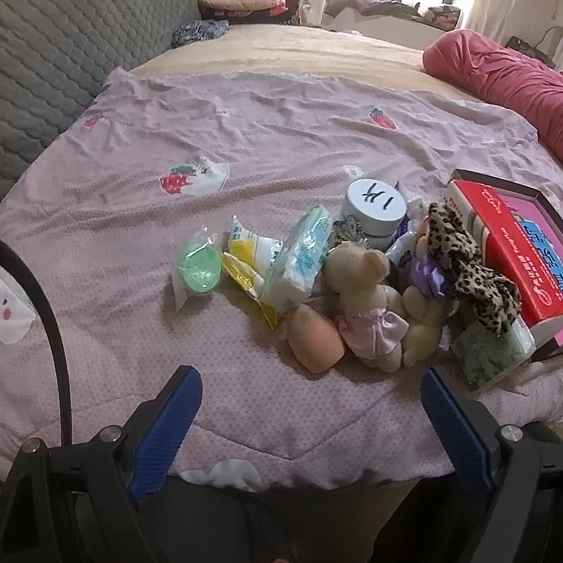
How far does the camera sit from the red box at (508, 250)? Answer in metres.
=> Relative to the camera, the red box at (508, 250) sits at a depth of 0.241 m.
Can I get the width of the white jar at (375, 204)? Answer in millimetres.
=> The width of the white jar at (375, 204) is 46 mm.
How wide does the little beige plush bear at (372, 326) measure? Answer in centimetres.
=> The span of the little beige plush bear at (372, 326) from edge to edge is 5.0 cm.
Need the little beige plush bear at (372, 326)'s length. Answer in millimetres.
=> At its longest, the little beige plush bear at (372, 326) measures roughly 104 mm.
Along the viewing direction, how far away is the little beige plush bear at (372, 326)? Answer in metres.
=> The little beige plush bear at (372, 326) appears at a camera distance of 0.224 m.
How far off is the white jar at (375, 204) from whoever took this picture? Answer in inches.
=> The white jar at (375, 204) is at a depth of 9.1 in.
